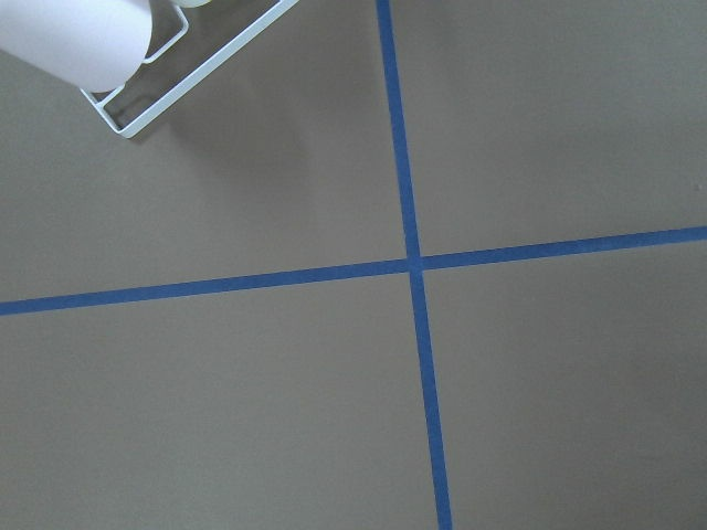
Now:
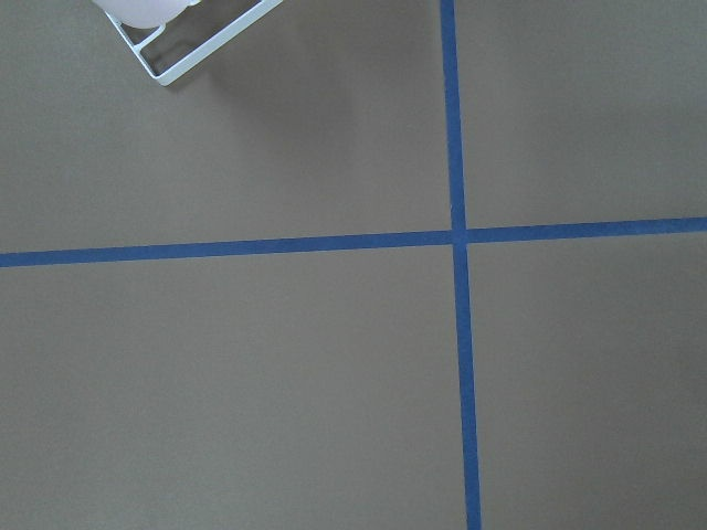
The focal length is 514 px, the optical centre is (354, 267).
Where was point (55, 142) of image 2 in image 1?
[28, 198]
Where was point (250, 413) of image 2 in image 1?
[225, 445]
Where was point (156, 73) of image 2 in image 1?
[119, 127]
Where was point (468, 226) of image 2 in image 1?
[423, 254]
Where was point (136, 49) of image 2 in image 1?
[99, 105]
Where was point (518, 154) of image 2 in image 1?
[465, 183]
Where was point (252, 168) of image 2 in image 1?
[215, 211]
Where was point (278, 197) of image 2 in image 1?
[241, 236]
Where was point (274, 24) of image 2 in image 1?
[228, 75]
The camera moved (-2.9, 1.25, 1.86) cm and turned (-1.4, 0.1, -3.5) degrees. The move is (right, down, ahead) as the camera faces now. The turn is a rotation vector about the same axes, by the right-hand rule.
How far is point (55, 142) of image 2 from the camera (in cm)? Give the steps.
Same point in image 1: (28, 198)
Lens distortion: small
Corrected for the turn = (28, 198) rotated by (1.4, -0.1, 3.5) degrees = (31, 165)
Shift in x = 31 - 55 = -24 px
Pixels from centre = 31 - 354 = -323 px
Depth = (focal length * move right - pixels from centre * move ahead) / shift = (514 * (-2.9) - (-323) * 1.86) / (-24) = (-1490.6 - (-600.78)) / (-24) = -889.82 / (-24) = 37.1 cm
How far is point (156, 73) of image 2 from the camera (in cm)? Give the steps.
Same point in image 1: (119, 127)
Lens distortion: small
Corrected for the turn = (119, 127) rotated by (1.4, -0.1, 3.5) degrees = (126, 99)
Shift in x = 126 - 156 = -30 px
Pixels from centre = 126 - 354 = -228 px
Depth = (focal length * move right - pixels from centre * move ahead) / shift = (514 * (-2.9) - (-228) * 1.86) / (-30) = (-1490.6 - (-424.08)) / (-30) = -1066.52 / (-30) = 35.6 cm
